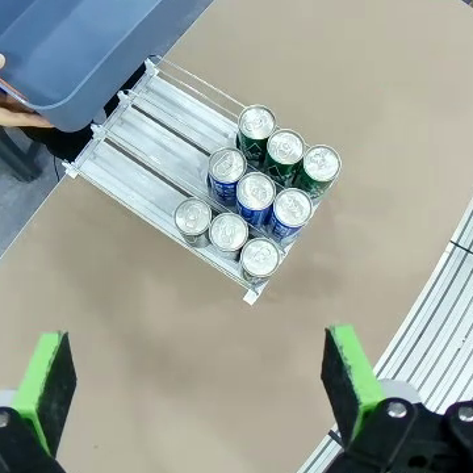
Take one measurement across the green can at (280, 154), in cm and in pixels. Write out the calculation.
True size ≈ 4.9 cm
Edges: (267, 148), (300, 164)
Size in the image = √((300 − 267)² + (164 − 148)²) = 37 px
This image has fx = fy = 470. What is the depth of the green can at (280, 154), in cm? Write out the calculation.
Depth = focal length × true size ÷ size in the image = 470 × 4.9 ÷ 37 = 62.2 cm
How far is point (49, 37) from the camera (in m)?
0.56
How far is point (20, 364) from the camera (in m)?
0.71
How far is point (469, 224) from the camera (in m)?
0.85
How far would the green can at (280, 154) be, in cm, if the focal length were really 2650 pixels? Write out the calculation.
Depth = focal length × true size ÷ size in the image = 2650 × 4.9 ÷ 37 = 350.9 cm
